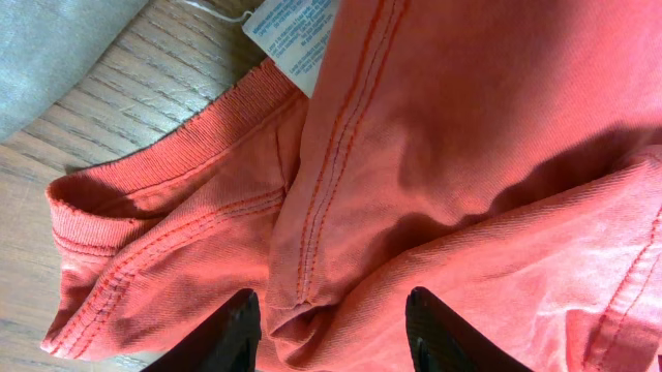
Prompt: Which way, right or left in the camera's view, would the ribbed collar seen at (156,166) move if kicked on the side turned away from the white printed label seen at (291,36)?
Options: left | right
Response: right

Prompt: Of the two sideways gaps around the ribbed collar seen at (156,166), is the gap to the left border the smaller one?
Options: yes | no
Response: yes

